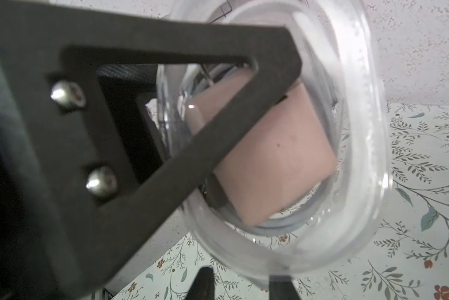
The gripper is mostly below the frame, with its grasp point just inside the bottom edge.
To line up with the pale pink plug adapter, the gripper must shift right.
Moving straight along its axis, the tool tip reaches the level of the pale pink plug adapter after 0.8 cm.
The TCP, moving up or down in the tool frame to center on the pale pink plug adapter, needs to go 4.5 cm up.
